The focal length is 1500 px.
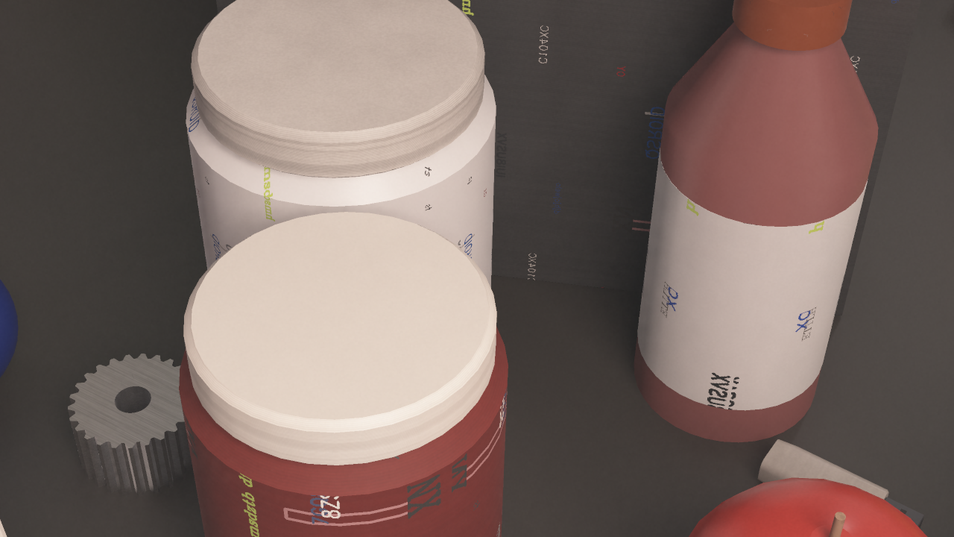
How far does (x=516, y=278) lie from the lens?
1.712ft

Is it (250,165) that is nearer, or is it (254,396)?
(254,396)

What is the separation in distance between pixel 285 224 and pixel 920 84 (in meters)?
0.333

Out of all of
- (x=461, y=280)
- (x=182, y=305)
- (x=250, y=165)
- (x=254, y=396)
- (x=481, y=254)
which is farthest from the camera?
(x=182, y=305)

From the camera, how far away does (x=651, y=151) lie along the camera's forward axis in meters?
0.475

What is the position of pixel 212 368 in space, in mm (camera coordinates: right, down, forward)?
(-60, 23, 339)

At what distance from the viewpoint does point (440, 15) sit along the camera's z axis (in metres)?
0.420

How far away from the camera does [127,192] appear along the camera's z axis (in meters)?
0.553

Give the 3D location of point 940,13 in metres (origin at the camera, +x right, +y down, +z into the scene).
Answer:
(0.200, -0.110, 0.649)

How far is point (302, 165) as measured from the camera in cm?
38.5

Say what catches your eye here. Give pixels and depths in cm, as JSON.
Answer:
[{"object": "jar", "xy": [345, 384], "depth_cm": 33.6}, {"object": "gear", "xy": [131, 425], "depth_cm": 44.1}]

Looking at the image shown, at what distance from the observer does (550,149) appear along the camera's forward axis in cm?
48.1

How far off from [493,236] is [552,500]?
10.1 cm

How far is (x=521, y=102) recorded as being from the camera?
18.50 inches

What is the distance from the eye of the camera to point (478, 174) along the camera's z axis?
0.412 meters

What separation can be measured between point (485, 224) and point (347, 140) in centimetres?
6.5

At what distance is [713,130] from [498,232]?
12.3 centimetres

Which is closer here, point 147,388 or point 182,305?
point 147,388
